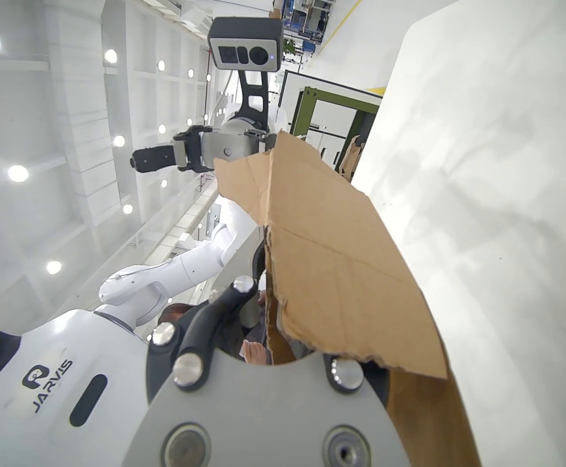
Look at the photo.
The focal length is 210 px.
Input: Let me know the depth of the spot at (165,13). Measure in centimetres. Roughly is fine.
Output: The depth is 396 centimetres.
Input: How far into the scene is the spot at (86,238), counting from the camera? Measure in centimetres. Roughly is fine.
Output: Looks like 393 centimetres.
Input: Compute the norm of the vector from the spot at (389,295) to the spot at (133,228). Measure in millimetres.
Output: About 5981 millimetres.
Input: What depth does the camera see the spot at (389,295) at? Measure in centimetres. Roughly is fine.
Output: 8 centimetres or so.
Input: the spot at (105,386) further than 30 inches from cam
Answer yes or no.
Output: No
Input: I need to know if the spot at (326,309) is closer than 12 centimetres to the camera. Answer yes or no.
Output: Yes
